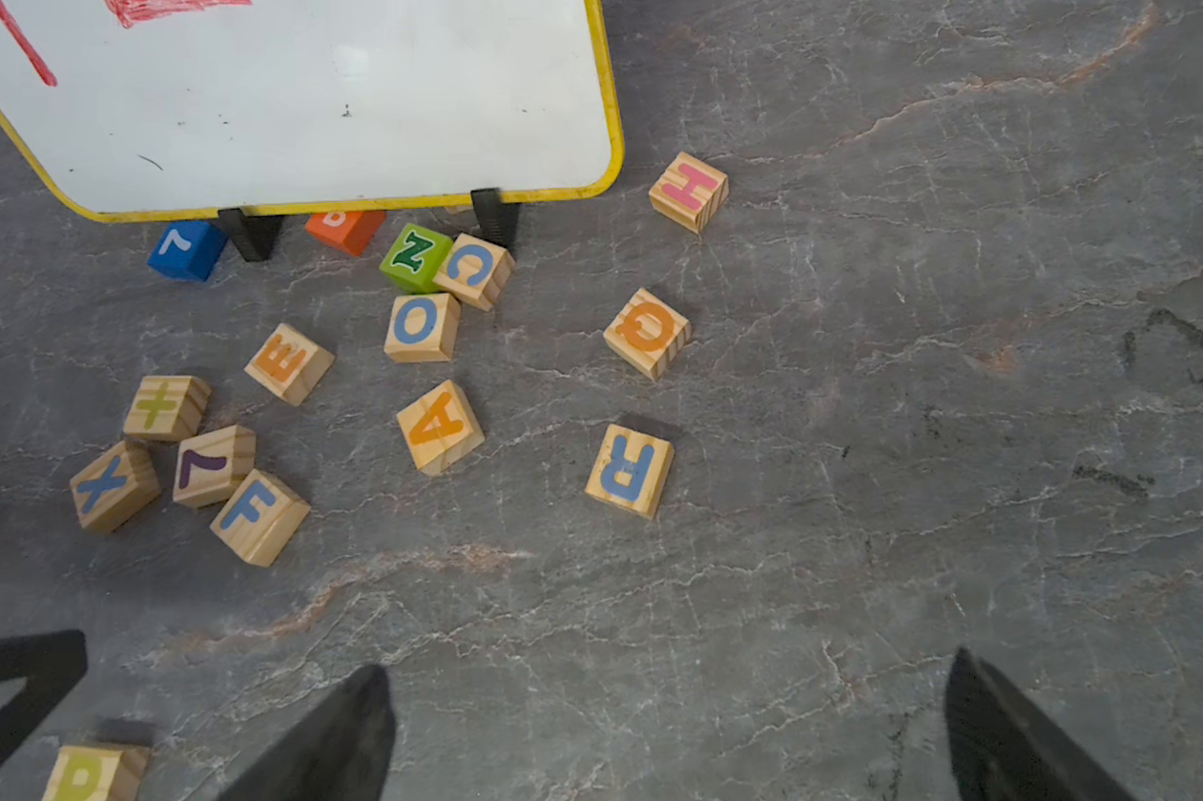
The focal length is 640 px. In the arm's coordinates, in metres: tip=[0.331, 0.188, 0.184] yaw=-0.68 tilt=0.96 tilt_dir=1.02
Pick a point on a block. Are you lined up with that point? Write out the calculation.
Block: pixel (93, 789)
Going straight down, the gripper lands at: (747, 701)
Gap right in the picture ≈ -0.259 m
Gap up in the picture ≈ -0.031 m
Picture right, in the arm's axes = (cos(yaw), sin(yaw)) = (cos(-0.68), sin(-0.68)) = (0.778, -0.629)
Picture up, in the arm's axes = (-sin(yaw), cos(yaw)) = (0.629, 0.778)
Move = gap right · picture right + gap up · picture up = -0.259 · (0.778, -0.629) + (-0.031) · (0.629, 0.778) = (-0.221, 0.139) m
Goal = tip + move = (0.331, 0.188) + (-0.221, 0.139) = (0.110, 0.327) m
Length of the move = √((-0.221)² + 0.139²) = 0.261 m
Lined up (within 0.02 m)? 0.261 ≥ 0.02, so no
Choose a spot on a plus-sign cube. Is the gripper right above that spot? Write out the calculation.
Plus-sign cube: pixel (169, 399)
Going straight down, the gripper lands at: (747, 701)
Gap right in the picture ≈ -0.286 m
Gap up in the picture ≈ 0.124 m
Picture right, in the arm's axes = (cos(yaw), sin(yaw)) = (cos(-0.68), sin(-0.68)) = (0.778, -0.629)
Picture up, in the arm's axes = (-sin(yaw), cos(yaw)) = (0.629, 0.778)
Move = gap right · picture right + gap up · picture up = -0.286 · (0.778, -0.629) + 0.124 · (0.629, 0.778) = (-0.145, 0.276) m
Goal = tip + move = (0.331, 0.188) + (-0.145, 0.276) = (0.186, 0.464) m
Length of the move = √((-0.145)² + 0.276²) = 0.312 m
Lined up (within 0.02 m)? 0.312 ≥ 0.02, so no
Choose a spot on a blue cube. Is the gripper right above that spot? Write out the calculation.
Blue cube: pixel (188, 248)
Going straight down, the gripper lands at: (747, 701)
Gap right in the picture ≈ -0.302 m
Gap up in the picture ≈ 0.208 m
Picture right, in the arm's axes = (cos(yaw), sin(yaw)) = (cos(-0.68), sin(-0.68)) = (0.778, -0.629)
Picture up, in the arm's axes = (-sin(yaw), cos(yaw)) = (0.629, 0.778)
Move = gap right · picture right + gap up · picture up = -0.302 · (0.778, -0.629) + 0.208 · (0.629, 0.778) = (-0.104, 0.352) m
Goal = tip + move = (0.331, 0.188) + (-0.104, 0.352) = (0.227, 0.540) m
Length of the move = √((-0.104)² + 0.352²) = 0.367 m
Lined up (within 0.02 m)? 0.367 ≥ 0.02, so no
